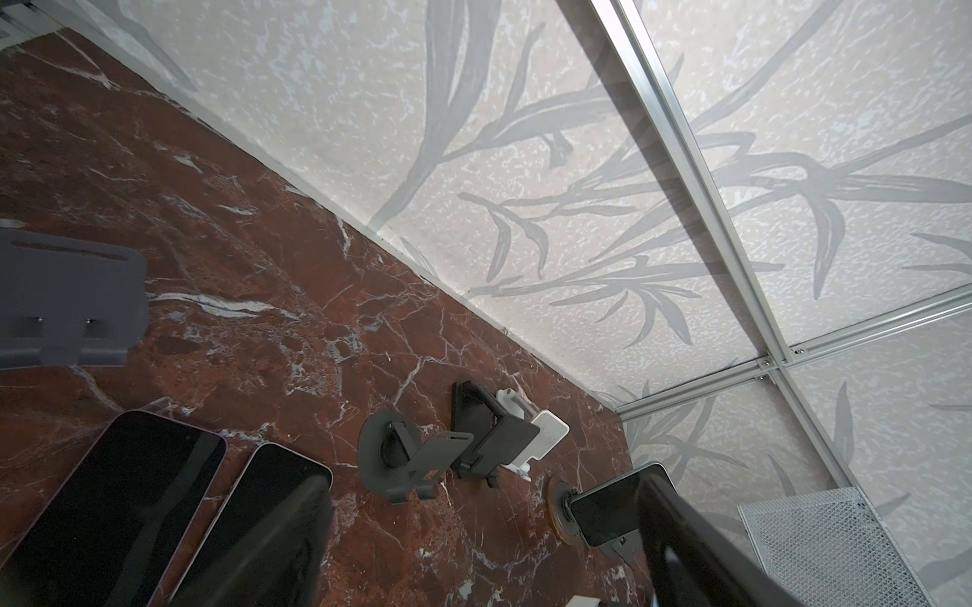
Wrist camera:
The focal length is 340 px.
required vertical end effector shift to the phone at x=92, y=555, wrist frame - 12.8 cm down
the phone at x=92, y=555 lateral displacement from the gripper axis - 23.0 cm to the left
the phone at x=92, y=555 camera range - 20.1 cm
